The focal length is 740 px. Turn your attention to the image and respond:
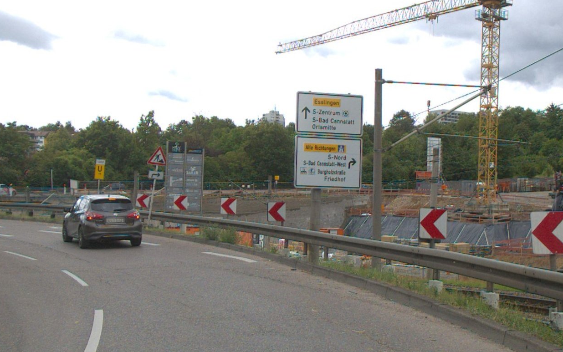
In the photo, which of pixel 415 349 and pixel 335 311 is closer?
pixel 415 349

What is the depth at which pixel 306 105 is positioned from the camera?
60.8ft

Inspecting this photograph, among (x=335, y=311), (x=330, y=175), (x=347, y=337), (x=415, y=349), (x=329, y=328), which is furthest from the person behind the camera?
(x=330, y=175)

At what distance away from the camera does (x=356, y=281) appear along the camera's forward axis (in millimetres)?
13240

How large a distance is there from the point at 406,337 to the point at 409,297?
2.88 metres

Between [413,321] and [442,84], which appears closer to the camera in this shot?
[413,321]

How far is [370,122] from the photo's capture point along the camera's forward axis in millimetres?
18638

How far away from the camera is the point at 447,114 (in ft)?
63.7

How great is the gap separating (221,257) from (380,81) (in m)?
5.87

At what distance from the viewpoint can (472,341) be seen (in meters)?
7.81

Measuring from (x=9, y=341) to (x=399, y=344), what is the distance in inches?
171

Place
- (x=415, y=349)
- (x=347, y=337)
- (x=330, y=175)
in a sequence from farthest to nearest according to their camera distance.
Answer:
(x=330, y=175) > (x=347, y=337) > (x=415, y=349)

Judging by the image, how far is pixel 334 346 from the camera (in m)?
7.60

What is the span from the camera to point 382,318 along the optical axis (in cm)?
946

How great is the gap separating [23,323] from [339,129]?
35.5 ft

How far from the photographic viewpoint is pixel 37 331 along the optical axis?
883 cm

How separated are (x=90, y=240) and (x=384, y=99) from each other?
30.5 feet

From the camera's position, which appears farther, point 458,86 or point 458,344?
point 458,86

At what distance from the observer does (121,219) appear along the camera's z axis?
21374 millimetres

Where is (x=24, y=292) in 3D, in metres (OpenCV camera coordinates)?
(-4.28, 1.85, 12.41)

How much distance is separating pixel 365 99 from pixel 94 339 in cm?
1208

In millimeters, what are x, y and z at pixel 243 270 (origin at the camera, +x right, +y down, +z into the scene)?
(-828, 1962, 16031)

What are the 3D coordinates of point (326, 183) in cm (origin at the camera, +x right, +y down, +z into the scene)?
(114, 18, 1854)
